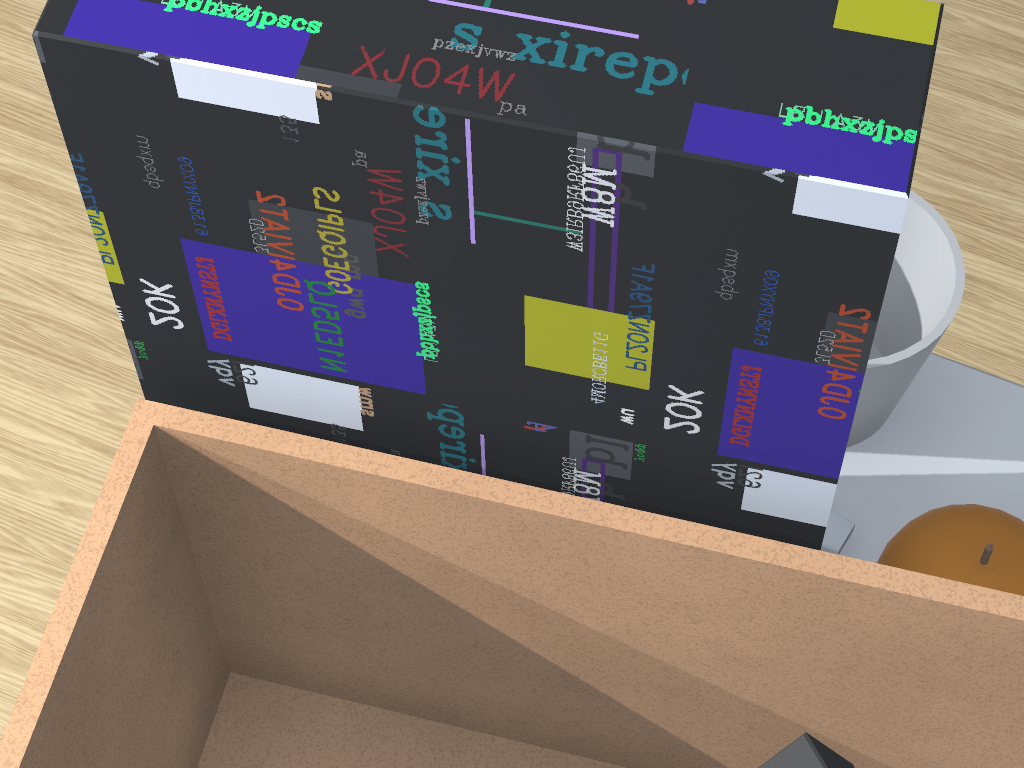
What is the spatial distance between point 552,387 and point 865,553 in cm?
23.5

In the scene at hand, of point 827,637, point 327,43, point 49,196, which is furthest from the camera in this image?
point 49,196

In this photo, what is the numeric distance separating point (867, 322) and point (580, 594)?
14.7 centimetres

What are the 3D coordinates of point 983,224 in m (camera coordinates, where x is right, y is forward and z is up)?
(0.387, 1.782, 0.131)

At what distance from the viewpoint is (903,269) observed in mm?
749

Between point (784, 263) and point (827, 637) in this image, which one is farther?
point (827, 637)

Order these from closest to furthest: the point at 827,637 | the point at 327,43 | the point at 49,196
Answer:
the point at 327,43, the point at 827,637, the point at 49,196

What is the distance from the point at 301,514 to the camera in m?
0.60

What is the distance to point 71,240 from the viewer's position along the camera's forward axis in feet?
5.85

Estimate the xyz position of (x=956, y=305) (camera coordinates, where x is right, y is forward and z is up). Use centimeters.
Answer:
(14.5, 70.6, 2.6)

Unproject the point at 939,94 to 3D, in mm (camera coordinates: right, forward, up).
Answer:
(364, 1851, 247)

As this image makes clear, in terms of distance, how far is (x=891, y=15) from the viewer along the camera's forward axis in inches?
18.49

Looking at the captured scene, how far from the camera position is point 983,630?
1.826 feet

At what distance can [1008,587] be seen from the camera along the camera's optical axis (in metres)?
0.68

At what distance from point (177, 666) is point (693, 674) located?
0.510ft

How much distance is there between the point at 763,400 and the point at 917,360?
19.4 cm

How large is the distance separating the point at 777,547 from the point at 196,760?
9.33 inches

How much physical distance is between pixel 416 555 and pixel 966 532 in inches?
7.39

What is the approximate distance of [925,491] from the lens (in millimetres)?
757

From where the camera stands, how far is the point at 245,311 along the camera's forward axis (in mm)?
551

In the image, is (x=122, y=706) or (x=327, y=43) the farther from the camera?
(x=122, y=706)

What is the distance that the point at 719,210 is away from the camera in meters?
0.47

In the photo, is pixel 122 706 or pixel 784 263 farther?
pixel 122 706
